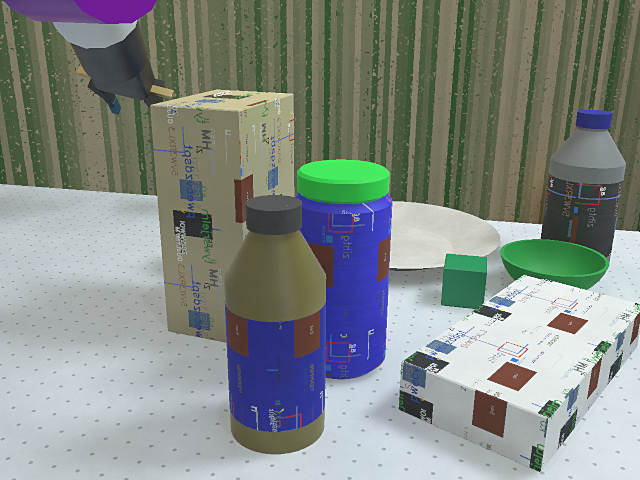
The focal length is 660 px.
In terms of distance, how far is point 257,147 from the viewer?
0.461 meters

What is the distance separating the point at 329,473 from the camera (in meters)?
0.356

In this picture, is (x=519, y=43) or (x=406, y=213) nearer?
(x=406, y=213)

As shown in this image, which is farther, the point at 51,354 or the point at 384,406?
the point at 51,354

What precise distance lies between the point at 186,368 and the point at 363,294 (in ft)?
0.449

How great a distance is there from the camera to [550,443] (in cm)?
35.9

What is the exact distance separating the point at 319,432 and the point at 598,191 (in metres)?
0.363

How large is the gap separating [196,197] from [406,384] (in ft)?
0.626

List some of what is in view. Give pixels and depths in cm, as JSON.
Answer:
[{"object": "box", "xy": [212, 191], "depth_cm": 45.3}, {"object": "bottle", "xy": [275, 331], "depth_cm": 34.4}]

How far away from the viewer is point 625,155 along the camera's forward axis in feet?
10.705

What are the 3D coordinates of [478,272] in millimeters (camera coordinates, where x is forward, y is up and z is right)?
(537, -26, 129)

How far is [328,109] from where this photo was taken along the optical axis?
2900mm

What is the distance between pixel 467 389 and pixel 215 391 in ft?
0.533

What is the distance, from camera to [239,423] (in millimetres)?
374

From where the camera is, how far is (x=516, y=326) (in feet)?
1.454

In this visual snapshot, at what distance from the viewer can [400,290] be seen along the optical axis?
58.4cm

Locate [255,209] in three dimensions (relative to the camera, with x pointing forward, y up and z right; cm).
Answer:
(33.8, 1.6, -3.3)

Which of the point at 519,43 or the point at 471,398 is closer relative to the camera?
the point at 471,398
